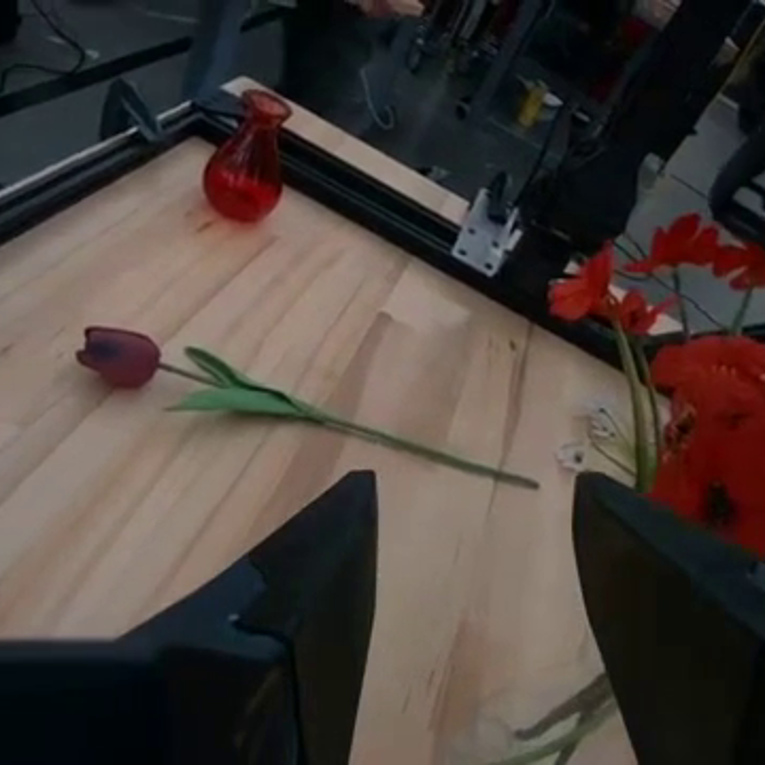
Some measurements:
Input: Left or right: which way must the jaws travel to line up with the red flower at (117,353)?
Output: left
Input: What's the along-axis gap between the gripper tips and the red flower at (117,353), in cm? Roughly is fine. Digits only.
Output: 31
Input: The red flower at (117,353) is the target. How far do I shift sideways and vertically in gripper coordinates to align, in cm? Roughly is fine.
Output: left by 20, then down by 7
